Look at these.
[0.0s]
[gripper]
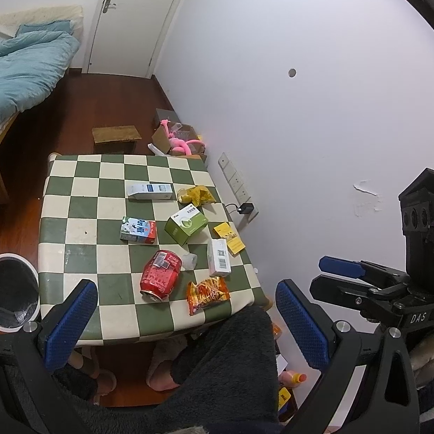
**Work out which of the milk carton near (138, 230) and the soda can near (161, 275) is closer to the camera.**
The soda can.

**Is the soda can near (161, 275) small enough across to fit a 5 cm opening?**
No.

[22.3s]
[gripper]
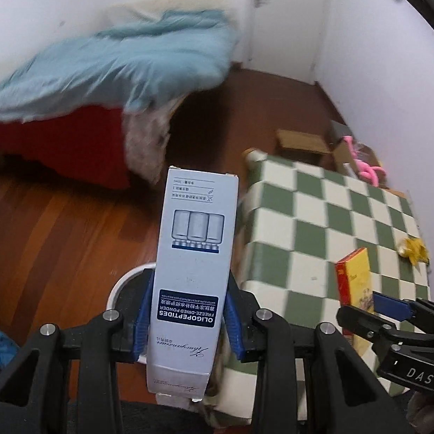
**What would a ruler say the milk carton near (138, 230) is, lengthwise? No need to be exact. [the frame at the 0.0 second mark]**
~9 cm.

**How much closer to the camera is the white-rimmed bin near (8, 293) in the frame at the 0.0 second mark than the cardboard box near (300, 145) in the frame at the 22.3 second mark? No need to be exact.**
32 cm.

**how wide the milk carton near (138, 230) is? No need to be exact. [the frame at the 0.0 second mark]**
~6 cm.

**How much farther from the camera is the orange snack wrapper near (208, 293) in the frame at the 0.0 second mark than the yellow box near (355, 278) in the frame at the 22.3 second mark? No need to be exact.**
34 cm.

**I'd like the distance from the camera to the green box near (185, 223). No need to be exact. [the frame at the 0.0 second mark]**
~54 cm.

